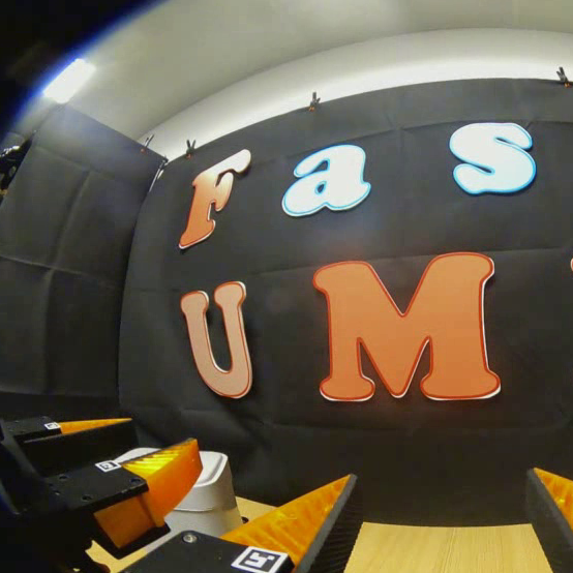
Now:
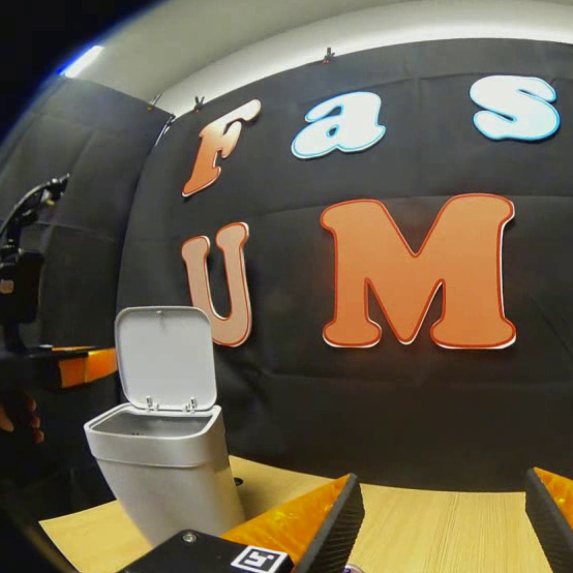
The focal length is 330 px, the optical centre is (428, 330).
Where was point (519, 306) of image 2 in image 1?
[502, 358]
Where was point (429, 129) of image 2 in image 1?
[412, 184]
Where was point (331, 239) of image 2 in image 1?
[324, 300]
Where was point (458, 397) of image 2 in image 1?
[450, 443]
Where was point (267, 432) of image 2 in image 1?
[271, 476]
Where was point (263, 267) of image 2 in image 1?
[260, 325]
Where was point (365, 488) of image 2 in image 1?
[366, 525]
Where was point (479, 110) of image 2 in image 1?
[458, 163]
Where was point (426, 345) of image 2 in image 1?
[417, 398]
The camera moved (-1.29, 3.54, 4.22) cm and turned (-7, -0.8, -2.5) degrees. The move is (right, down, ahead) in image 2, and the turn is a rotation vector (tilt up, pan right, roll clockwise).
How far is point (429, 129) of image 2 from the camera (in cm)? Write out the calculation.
In image 1: (412, 184)
Lens distortion: too large to triangulate
Estimated depth ≈ 54.2 cm
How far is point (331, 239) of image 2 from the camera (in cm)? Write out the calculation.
In image 1: (324, 300)
Lens distortion: too large to triangulate
Estimated depth ≈ 58.7 cm
